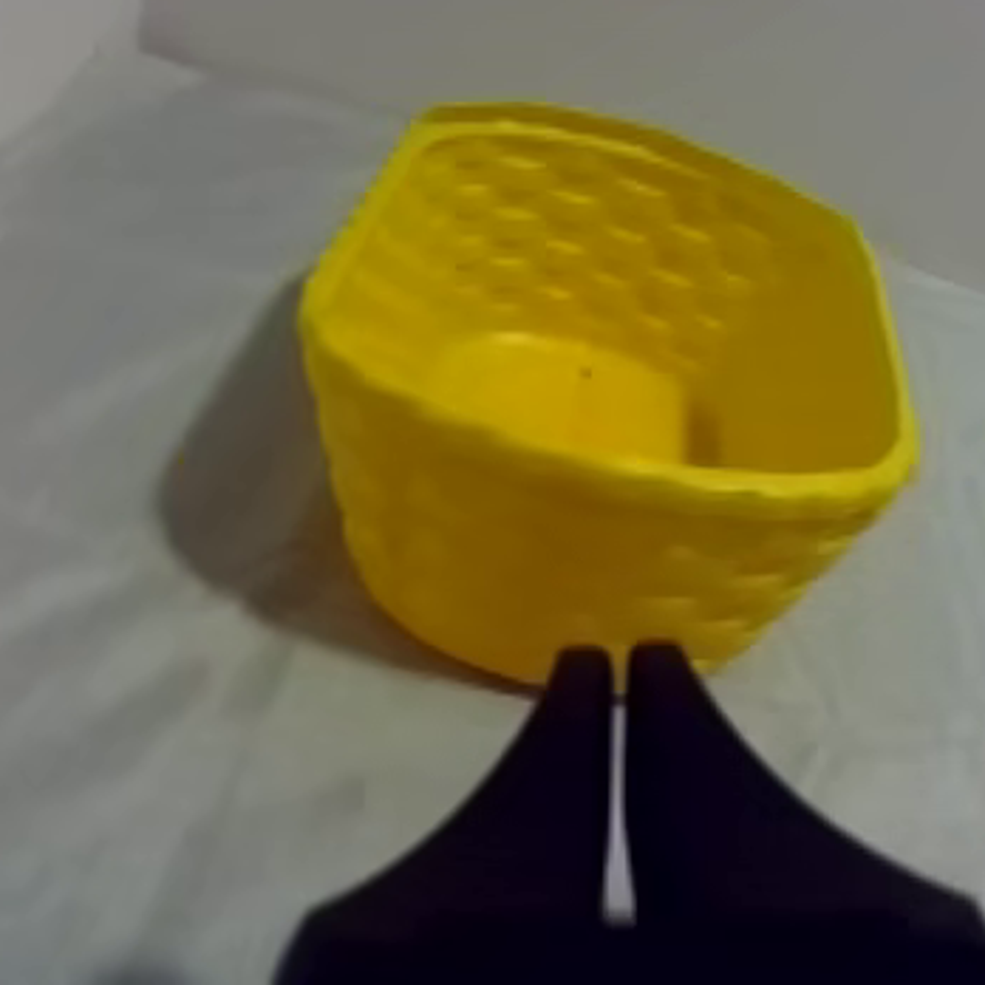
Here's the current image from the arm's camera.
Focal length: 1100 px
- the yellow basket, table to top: 4 in.
